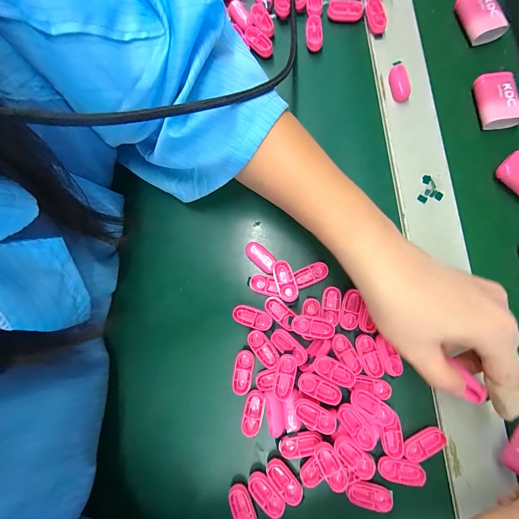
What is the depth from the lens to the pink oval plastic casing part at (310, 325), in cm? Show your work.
Edge pixels: (290, 324), (335, 332)
Actual size across the view ~ 3.7 cm
Size in pixels = sqrt((335 - 290)**2 + (332 - 324)**2) = 46 px
Focal length ~ 270 px
Depth = focal length * actual size / size in pixels = 270 * 3.7 / 46 = 21.7 cm
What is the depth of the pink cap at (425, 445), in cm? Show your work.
Edge pixels: (404, 456), (444, 433)
Actual size across the view ~ 3.6 cm
Size in pixels = sqrt((444 - 404)**2 + (456 - 433)**2) = 46 px
Depth = focal length * actual size / size in pixels = 270 * 3.6 / 46 = 21.1 cm
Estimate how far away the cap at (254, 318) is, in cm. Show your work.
Edge pixels: (232, 311), (272, 324)
Actual size across the view ~ 3.5 cm
Size in pixels = sqrt((272 - 232)**2 + (324 - 311)**2) = 42 px
Depth = focal length * actual size / size in pixels = 270 * 3.5 / 42 = 22.5 cm
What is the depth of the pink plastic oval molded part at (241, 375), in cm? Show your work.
Edge pixels: (246, 349), (239, 395)
Actual size across the view ~ 3.9 cm
Size in pixels = sqrt((246 - 239)**2 + (395 - 349)**2) = 47 px
Depth = focal length * actual size / size in pixels = 270 * 3.9 / 47 = 22.4 cm
